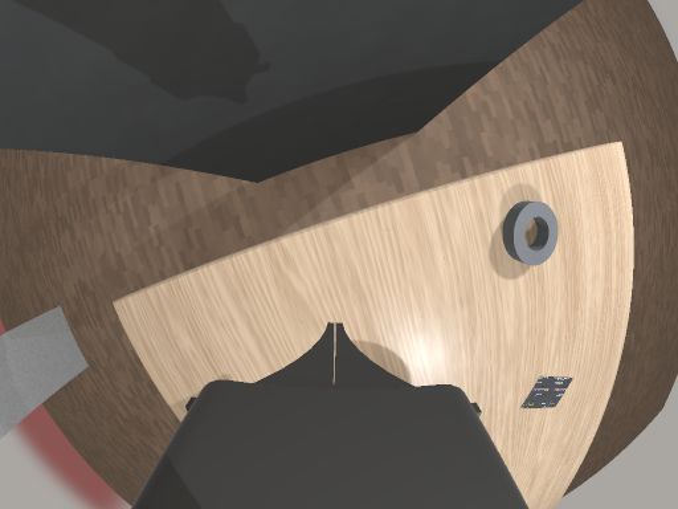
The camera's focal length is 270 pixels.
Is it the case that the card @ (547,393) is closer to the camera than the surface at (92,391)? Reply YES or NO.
YES.
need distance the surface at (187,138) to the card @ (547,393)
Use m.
0.674 meters.
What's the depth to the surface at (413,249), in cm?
22.5 centimeters.
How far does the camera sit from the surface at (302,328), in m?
0.240 meters.
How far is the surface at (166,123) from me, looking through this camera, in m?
0.291 meters.
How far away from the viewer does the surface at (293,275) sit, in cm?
23.0 centimeters.
